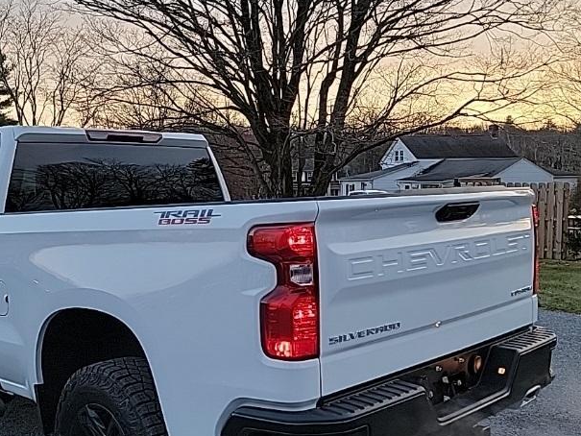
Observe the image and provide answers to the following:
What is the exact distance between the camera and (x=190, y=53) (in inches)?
522

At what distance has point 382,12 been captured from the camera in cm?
1286

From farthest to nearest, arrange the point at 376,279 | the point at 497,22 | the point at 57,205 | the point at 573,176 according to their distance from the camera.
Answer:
the point at 573,176 → the point at 497,22 → the point at 57,205 → the point at 376,279

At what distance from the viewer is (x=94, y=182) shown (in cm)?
408

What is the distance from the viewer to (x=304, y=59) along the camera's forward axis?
43.1 ft

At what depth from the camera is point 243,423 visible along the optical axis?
2.33 meters

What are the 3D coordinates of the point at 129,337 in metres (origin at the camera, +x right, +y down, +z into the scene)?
(-0.74, 0.55, 3.11)

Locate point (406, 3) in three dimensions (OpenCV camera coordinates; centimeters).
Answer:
(208, -388, 1286)

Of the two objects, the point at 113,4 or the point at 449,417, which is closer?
the point at 449,417

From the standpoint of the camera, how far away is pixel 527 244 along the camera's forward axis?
3.59 m

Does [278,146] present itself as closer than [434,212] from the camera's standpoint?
No

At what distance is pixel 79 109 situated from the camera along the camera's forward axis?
540 inches

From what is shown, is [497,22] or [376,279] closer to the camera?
[376,279]

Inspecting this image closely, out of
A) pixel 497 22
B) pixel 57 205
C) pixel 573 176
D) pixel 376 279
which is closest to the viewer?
pixel 376 279

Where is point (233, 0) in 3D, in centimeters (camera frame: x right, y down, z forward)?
(-112, -423, 1352)

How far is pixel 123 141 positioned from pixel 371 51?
31.4ft

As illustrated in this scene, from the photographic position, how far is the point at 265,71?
13.2m

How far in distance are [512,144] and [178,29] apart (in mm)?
9944

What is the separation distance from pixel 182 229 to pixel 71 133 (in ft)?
5.98

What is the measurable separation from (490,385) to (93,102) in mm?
11551

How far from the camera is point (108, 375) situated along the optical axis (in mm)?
2833

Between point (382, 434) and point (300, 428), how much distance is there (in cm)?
35

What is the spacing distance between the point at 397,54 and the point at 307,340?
1140 cm
